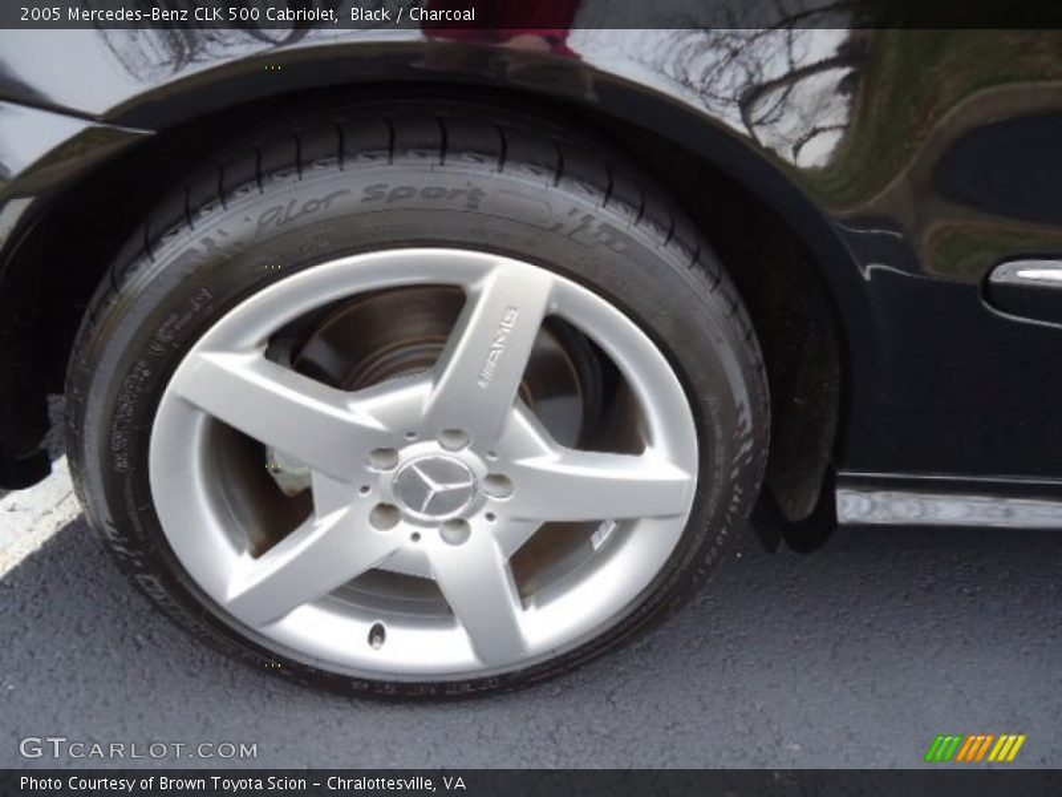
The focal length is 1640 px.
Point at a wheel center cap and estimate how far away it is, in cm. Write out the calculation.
Position in the image: (434, 486)
Opposite edges: (392, 489), (474, 485)
Size in the image = √((474 − 392)² + (489 − 485)²) = 82 px
True size ≈ 7.5 cm
Depth = focal length × true size ÷ size in the image = 1640 × 7.5 ÷ 82 = 150.0 cm
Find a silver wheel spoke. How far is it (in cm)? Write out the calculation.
Position in the image: (282, 408)
Opposite edges: (178, 371), (380, 442)
Size in the image = √((380 − 178)² + (442 − 371)²) = 214 px
True size ≈ 19.0 cm
Depth = focal length × true size ÷ size in the image = 1640 × 19.0 ÷ 214 = 145.6 cm
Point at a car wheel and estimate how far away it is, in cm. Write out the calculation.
Position in the image: (418, 403)
Opposite edges: (68, 403), (763, 403)
Size in the image = 763 − 68 = 695 px
True size ≈ 62.8 cm
Depth = focal length × true size ÷ size in the image = 1640 × 62.8 ÷ 695 = 148.2 cm
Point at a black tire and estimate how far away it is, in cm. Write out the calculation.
Position in the image: (390, 210)
Opposite edges: (82, 332), (736, 300)
Size in the image = √((736 − 82)² + (332 − 300)²) = 655 px
True size ≈ 56.1 cm
Depth = focal length × true size ÷ size in the image = 1640 × 56.1 ÷ 655 = 140.5 cm
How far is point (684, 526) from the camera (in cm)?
153.8
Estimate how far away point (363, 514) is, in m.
1.519
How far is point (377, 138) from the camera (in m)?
1.384
